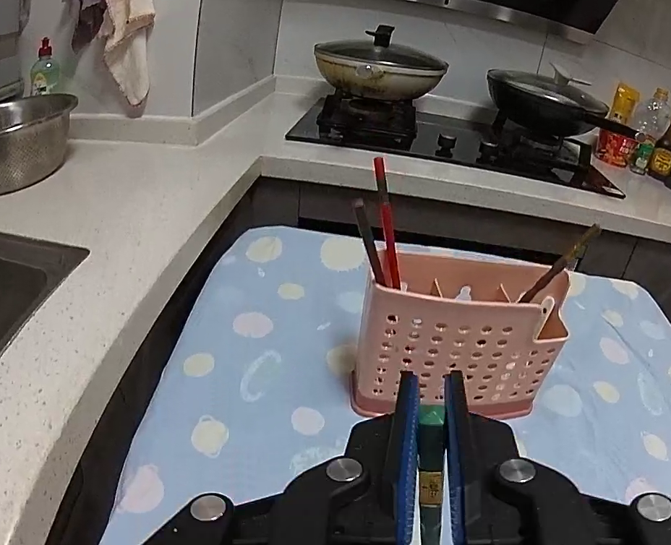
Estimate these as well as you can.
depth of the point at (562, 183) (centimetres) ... 83.7
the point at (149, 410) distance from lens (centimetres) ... 37.4
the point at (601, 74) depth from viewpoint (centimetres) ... 109.8
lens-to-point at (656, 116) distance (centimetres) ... 105.2
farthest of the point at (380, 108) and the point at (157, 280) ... point at (380, 108)
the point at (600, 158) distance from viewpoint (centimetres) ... 110.2
